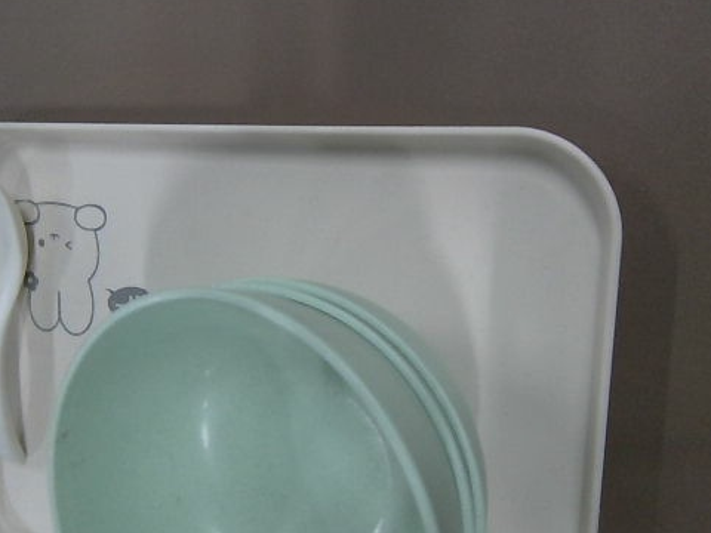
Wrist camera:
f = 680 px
[INFO] farther target (the spot at pixel (111, 144), the spot at pixel (683, 366)): spot at pixel (111, 144)
[INFO] lens-to-spot at pixel (138, 274) distance (centimeters): 30
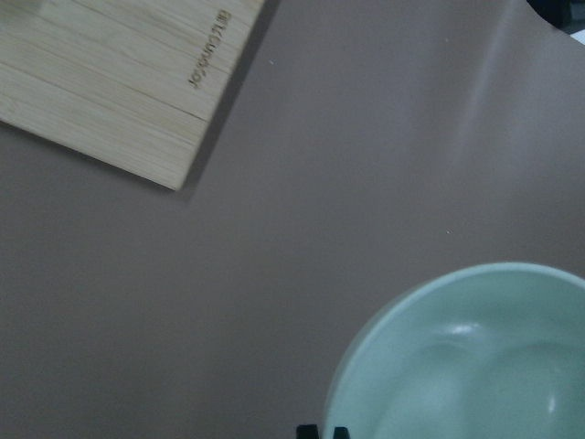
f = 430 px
[INFO] farther target (the spot at pixel (318, 392), the spot at pixel (552, 302)): spot at pixel (318, 392)
[INFO] lens-to-spot at pixel (421, 42) distance (centimeters): 41
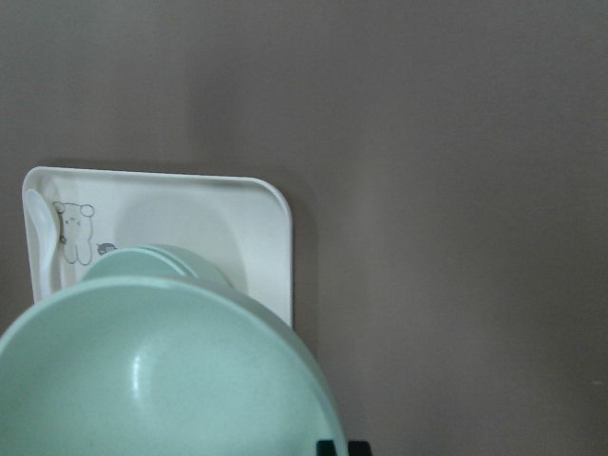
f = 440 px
[INFO] farther target (the spot at pixel (104, 261), the spot at pixel (548, 406)): spot at pixel (104, 261)
[INFO] lens-to-spot at pixel (322, 420) distance (centimeters): 19
